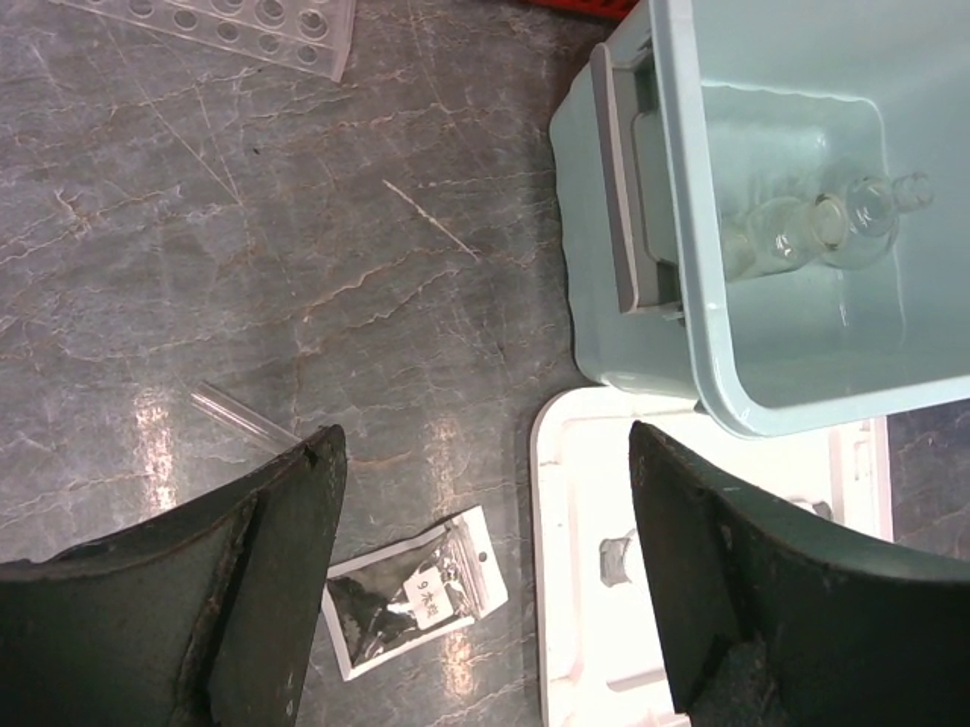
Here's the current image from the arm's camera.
Nearer to camera: the teal bin @ (716, 106), or the packet @ (391, 599)?
The packet
What's the biggest dimension of the packet @ (391, 599)?
9.4cm
Please work out how wide the packet @ (391, 599) is.
5.6cm
